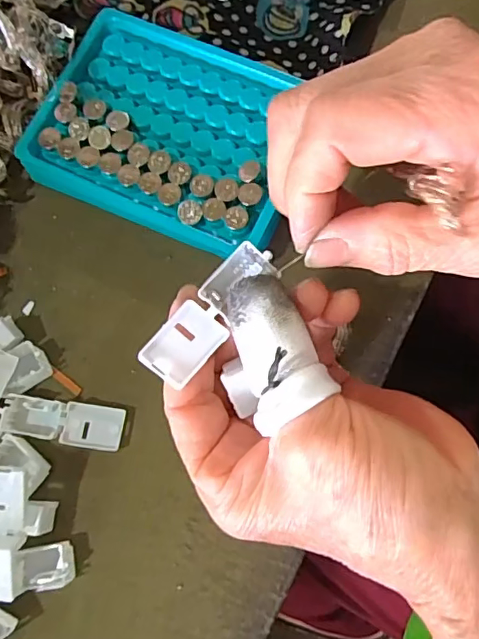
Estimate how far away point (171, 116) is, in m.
0.25
